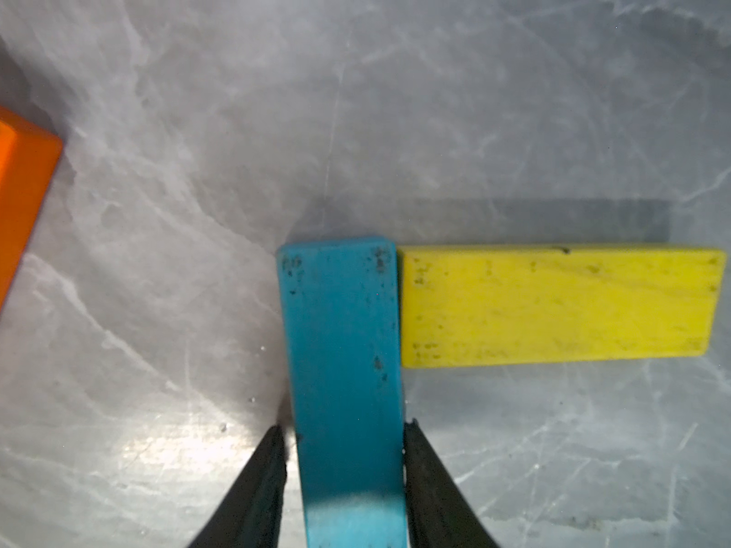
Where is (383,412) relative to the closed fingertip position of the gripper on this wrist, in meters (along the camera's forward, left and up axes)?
(-0.012, -0.010, 0.014)

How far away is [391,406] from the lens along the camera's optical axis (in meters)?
0.084

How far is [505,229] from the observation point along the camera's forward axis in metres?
0.096

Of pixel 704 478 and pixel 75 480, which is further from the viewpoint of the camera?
pixel 704 478

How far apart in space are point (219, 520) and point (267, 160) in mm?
78

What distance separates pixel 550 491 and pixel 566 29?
0.139 metres

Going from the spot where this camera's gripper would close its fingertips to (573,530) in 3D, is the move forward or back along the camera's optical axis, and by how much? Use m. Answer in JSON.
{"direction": "forward", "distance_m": 0.026}

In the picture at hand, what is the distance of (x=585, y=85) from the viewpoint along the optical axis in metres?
0.091

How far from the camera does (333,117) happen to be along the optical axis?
0.270 feet

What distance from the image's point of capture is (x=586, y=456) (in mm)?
116

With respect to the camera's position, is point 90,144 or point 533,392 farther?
point 533,392

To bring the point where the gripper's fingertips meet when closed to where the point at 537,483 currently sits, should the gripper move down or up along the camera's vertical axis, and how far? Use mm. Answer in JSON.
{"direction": "down", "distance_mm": 21}

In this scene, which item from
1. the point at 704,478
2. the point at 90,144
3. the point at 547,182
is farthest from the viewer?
the point at 704,478

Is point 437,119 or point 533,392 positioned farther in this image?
point 533,392

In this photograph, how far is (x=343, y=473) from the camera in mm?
86

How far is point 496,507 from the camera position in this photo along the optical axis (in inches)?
4.51

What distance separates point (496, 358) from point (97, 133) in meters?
0.119

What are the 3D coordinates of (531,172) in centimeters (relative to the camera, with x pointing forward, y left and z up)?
(9.4, -4.8, 2.8)

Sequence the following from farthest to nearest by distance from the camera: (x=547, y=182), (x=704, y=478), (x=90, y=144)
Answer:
(x=704, y=478), (x=547, y=182), (x=90, y=144)

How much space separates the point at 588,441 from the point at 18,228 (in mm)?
183

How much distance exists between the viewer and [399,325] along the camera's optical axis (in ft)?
0.270

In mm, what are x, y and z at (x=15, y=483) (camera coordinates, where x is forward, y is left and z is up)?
(87, 106, -60)

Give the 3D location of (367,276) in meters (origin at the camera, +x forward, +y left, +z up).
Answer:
(0.076, 0.000, 0.000)

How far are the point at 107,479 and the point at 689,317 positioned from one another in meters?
0.178

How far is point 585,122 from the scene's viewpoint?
9.3 cm

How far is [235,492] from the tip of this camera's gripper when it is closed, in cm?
3.7
